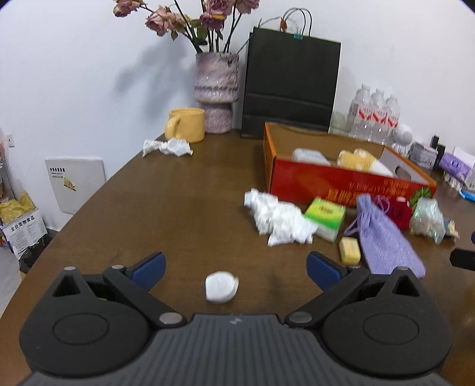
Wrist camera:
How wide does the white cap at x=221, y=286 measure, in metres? 0.030
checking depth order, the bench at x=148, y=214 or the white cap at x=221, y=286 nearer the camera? white cap
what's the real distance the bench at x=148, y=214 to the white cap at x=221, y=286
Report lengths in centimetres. 15.7
